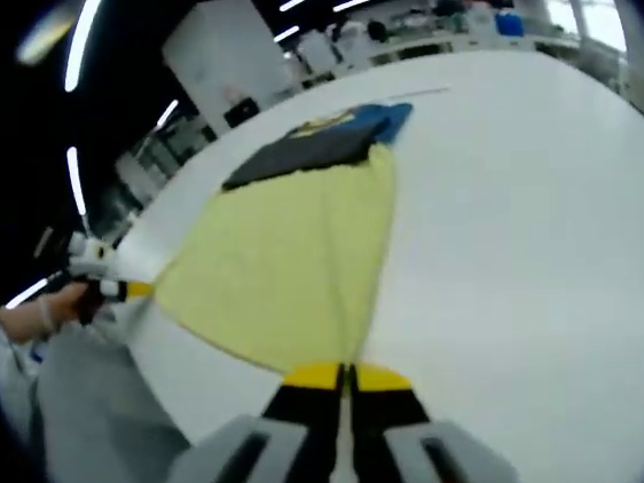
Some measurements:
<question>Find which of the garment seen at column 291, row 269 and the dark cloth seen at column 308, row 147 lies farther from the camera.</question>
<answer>That would be the dark cloth.</answer>
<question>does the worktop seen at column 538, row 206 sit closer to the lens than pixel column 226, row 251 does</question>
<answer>Yes</answer>
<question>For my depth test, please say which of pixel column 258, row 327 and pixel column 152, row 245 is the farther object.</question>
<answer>The farther one is pixel column 152, row 245.</answer>
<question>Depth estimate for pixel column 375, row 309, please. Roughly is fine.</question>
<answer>Roughly 14 cm from the viewpoint.</answer>
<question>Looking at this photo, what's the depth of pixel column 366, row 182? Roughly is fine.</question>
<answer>Pixel column 366, row 182 sits about 22 cm away.</answer>
